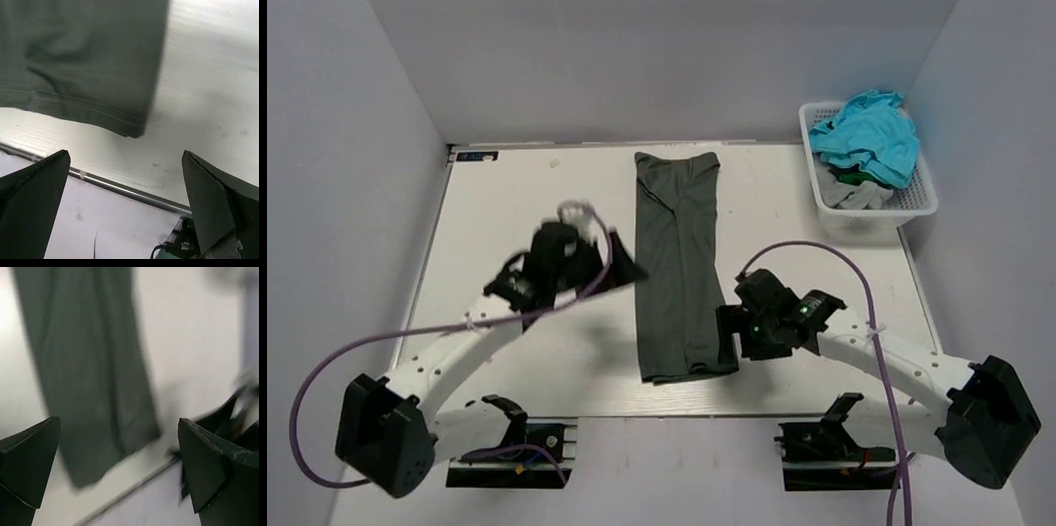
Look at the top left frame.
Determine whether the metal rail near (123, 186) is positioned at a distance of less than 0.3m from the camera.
Yes.
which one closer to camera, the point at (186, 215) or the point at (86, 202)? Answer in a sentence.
The point at (186, 215) is closer to the camera.
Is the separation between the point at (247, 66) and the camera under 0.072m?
No.
